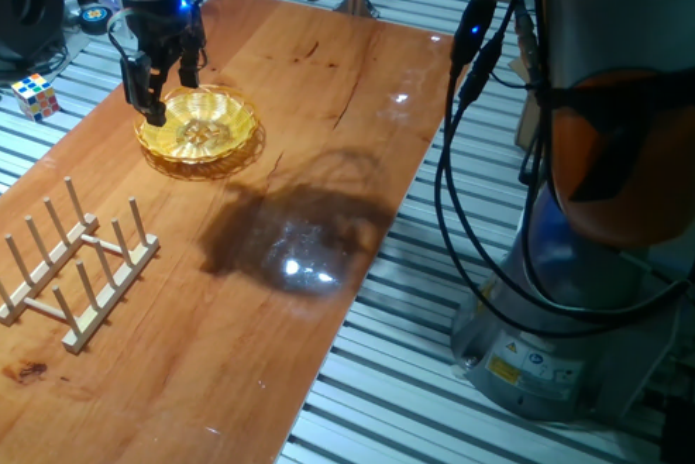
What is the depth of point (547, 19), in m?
0.491
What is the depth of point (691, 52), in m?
0.434
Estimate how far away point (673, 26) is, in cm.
43.1
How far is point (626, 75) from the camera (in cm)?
45.2
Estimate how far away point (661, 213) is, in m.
0.472
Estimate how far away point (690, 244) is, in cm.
48.3
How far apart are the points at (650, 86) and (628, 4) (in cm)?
5.8
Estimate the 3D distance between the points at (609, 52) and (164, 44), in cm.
47.1
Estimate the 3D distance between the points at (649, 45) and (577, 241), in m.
0.157
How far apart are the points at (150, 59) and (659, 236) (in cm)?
53.3
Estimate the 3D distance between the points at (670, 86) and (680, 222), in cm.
10.0
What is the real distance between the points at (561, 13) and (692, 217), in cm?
17.6
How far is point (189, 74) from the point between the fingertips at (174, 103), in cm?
4.6
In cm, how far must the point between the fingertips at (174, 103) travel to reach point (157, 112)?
5.4
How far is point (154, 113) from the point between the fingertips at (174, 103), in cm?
5.6
